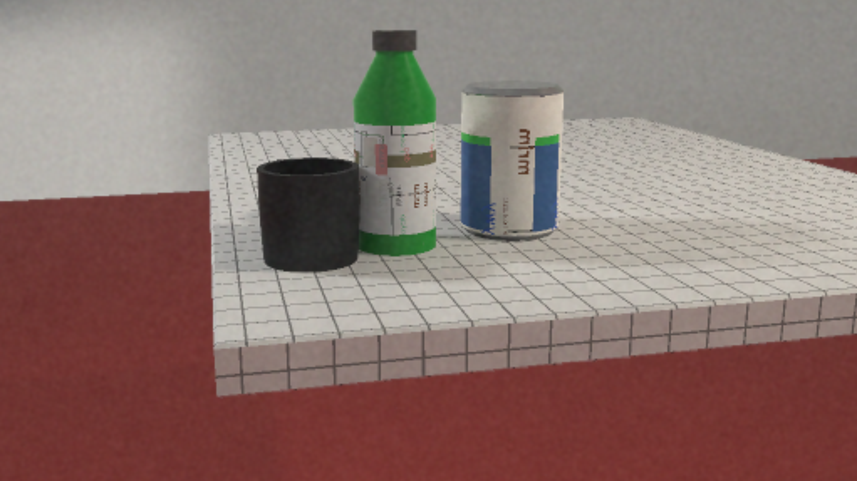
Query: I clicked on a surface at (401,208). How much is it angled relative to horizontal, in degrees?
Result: Around 90°
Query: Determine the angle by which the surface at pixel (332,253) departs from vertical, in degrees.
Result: Around 3°
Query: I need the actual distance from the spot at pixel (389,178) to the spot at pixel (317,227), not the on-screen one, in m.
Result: Around 0.064 m
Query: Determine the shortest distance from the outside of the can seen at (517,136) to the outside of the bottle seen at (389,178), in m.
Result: Around 0.029 m
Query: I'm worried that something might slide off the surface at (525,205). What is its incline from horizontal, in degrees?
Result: Around 90°
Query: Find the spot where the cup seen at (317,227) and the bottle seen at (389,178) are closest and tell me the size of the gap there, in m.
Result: Around 0.004 m
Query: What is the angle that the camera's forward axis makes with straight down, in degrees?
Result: Around 74°
